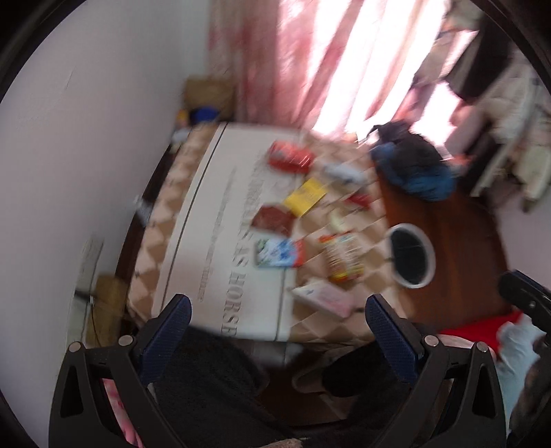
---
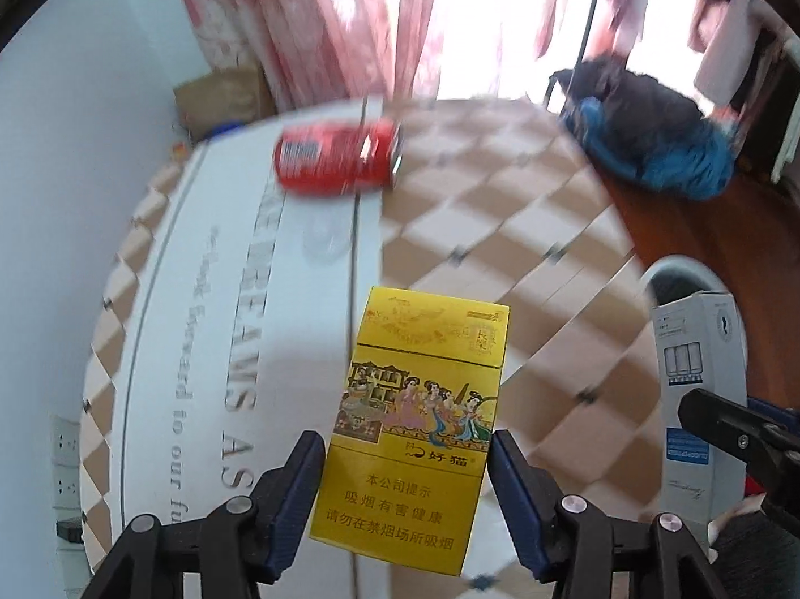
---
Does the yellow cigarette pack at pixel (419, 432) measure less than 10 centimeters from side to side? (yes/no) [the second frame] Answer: Yes.
